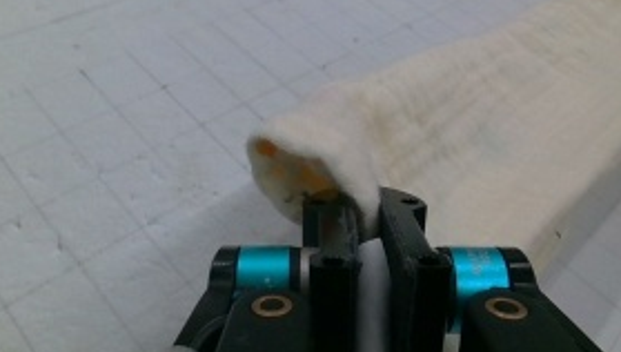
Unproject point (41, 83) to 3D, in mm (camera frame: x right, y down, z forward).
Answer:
(-96, -33, 173)

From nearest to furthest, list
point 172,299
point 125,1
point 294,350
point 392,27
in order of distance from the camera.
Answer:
1. point 294,350
2. point 172,299
3. point 125,1
4. point 392,27

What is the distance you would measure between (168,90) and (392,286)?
0.414ft

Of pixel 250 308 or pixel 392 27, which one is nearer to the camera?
pixel 250 308

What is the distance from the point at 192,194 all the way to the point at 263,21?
0.332 ft

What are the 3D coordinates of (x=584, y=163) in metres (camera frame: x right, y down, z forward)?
(0.099, -0.004, 0.173)

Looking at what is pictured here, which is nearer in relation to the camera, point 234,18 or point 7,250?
point 7,250

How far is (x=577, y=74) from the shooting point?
21.2cm

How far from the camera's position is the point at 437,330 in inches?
3.12

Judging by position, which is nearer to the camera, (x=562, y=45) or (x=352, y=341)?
(x=352, y=341)

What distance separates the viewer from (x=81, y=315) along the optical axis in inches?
4.85

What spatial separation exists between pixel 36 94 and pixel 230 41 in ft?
0.25

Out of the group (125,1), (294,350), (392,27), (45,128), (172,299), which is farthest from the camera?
(392,27)

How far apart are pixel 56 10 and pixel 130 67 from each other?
47mm

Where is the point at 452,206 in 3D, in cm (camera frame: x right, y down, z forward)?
(4.3, 0.9, 14.6)

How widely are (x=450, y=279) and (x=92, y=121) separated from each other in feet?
0.45

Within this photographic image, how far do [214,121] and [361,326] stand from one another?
109mm

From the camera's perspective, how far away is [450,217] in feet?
0.46

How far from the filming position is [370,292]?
0.09 metres

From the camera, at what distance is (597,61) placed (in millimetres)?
219

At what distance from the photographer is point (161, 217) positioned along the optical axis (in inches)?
5.75

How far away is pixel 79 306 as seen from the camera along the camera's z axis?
0.12 m

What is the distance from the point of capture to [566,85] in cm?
20.5
